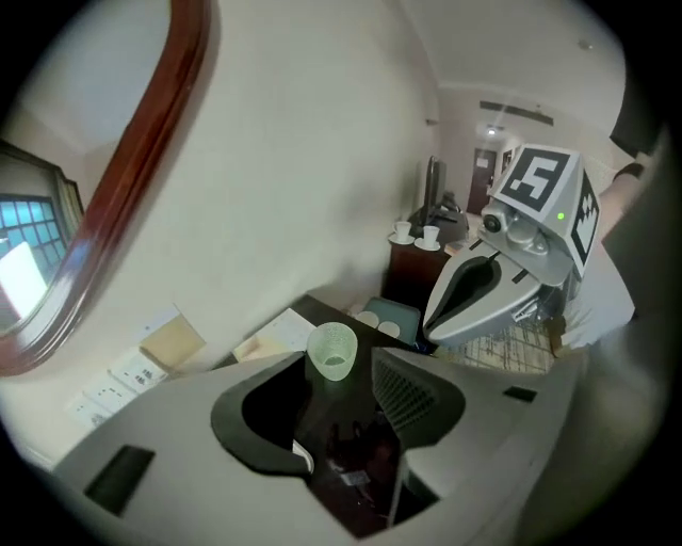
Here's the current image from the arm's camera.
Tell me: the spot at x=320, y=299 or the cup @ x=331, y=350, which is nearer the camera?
the cup @ x=331, y=350
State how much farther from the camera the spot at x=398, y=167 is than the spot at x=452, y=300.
~26.5 inches
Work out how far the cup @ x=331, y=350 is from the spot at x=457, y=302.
~9.4 inches
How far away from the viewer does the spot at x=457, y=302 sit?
~5.3 inches
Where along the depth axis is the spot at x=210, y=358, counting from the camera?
~10.9 inches
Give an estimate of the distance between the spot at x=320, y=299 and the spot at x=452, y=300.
~18.2 inches
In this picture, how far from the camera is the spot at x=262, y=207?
~11.9 inches
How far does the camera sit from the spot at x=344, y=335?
~10.3 inches
